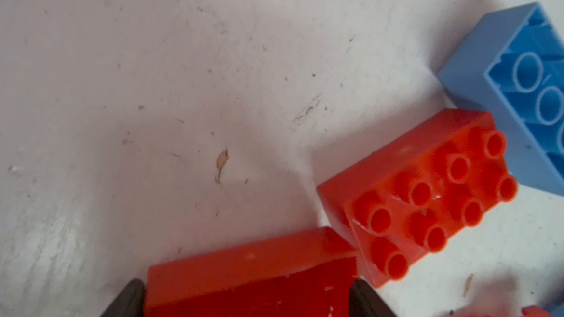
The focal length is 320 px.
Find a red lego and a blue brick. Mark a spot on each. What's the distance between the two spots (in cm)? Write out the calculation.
Red lego: pixel (423, 189), depth ≈ 10.6 cm
Blue brick: pixel (512, 74), depth ≈ 11.1 cm
Gap in the image plane ≈ 4.9 cm
Depth gap = 11.1 - 10.6 = 0.5 cm
Straight-line distance = √(gap in the image plane² + depth gap²) = √(4.9² + 0.5²) = 4.9 cm
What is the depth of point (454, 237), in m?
0.139
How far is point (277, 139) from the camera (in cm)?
11.5
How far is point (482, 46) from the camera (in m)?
0.115
